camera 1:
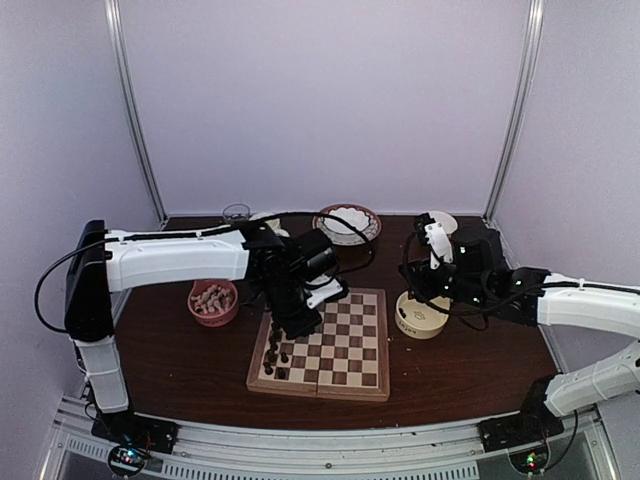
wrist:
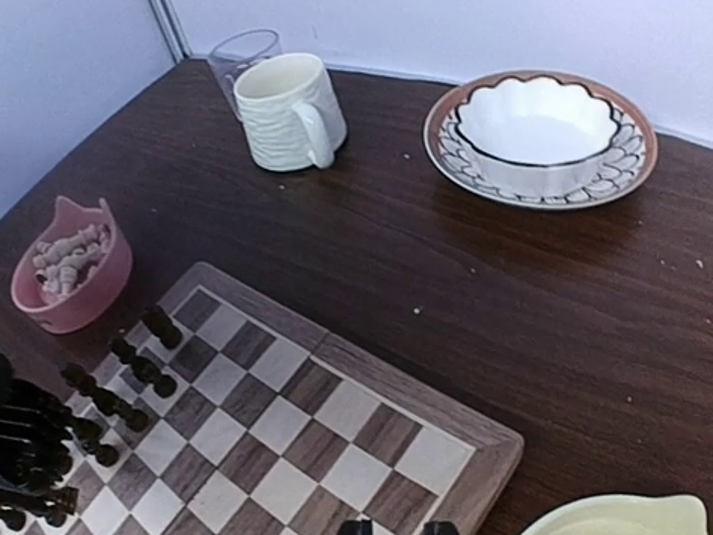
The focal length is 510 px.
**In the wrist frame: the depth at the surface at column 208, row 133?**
589 mm

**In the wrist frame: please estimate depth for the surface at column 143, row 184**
549 mm

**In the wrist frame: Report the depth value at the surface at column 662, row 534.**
208 mm

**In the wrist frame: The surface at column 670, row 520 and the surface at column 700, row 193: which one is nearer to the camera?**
the surface at column 670, row 520

